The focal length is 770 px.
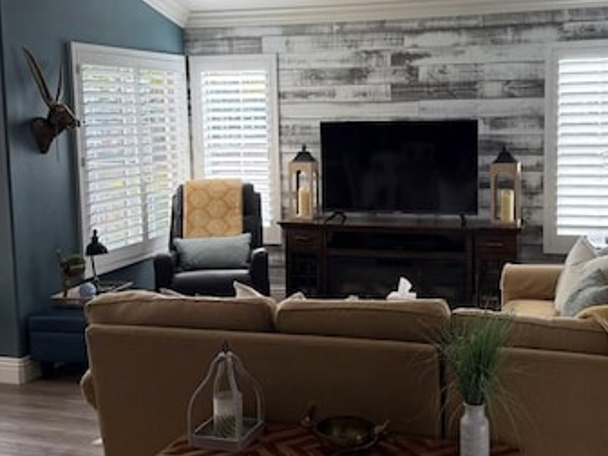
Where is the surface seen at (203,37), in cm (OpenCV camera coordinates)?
(-89, -171, 689)

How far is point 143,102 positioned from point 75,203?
1180mm

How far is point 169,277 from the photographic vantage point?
5.53 metres

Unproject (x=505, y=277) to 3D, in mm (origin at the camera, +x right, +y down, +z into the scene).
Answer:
(1266, 310, 4769)

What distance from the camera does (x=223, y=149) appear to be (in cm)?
693

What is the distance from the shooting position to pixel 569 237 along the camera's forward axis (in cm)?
596

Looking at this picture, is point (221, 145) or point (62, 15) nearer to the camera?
point (62, 15)

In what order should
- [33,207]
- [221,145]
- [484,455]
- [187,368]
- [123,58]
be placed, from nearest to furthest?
[484,455] → [187,368] → [33,207] → [123,58] → [221,145]

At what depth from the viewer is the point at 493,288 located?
5.78m

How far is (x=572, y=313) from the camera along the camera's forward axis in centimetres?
327

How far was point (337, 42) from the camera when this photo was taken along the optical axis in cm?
648

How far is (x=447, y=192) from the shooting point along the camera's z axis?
5978mm

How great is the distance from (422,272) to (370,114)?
1418 mm

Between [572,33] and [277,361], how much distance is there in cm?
415

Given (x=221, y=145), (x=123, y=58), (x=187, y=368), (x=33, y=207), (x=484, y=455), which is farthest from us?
(x=221, y=145)

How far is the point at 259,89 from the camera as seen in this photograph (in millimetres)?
6787

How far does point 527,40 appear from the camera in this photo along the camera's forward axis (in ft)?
19.4

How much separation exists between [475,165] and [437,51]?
3.38 feet

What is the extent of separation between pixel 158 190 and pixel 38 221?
1.52 m

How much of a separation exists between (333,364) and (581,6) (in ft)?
13.7

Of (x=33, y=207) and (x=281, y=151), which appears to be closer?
(x=33, y=207)

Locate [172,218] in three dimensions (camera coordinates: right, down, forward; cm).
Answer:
(-102, -8, 615)
